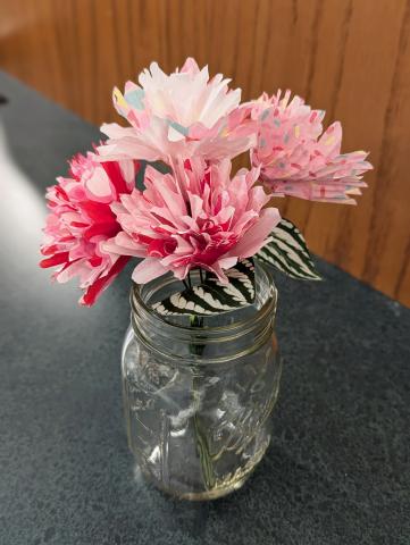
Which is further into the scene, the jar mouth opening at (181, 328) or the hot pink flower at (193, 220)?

The jar mouth opening, it's more distant.

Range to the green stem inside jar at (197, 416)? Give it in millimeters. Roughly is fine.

478 mm.

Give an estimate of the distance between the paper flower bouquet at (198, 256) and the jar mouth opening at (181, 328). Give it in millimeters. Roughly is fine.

About 63 mm, straight-line.

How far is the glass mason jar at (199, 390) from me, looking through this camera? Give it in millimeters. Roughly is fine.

It's roughly 469 mm from the lens.

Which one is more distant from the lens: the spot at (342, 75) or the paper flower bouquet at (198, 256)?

That would be the spot at (342, 75).

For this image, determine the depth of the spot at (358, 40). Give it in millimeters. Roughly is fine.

589 mm.

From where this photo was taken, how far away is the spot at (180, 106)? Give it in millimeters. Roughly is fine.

It's roughly 374 mm from the lens.

